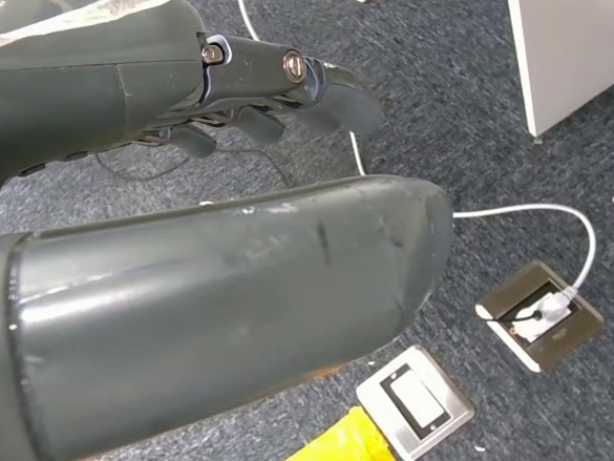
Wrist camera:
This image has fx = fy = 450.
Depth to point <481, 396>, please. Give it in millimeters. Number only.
635
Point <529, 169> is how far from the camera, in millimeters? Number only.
754
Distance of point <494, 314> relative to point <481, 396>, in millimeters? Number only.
116
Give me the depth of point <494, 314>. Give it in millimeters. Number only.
672
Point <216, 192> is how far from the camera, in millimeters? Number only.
877
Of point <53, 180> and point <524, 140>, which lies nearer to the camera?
point <524, 140>
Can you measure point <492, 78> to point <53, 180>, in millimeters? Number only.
941
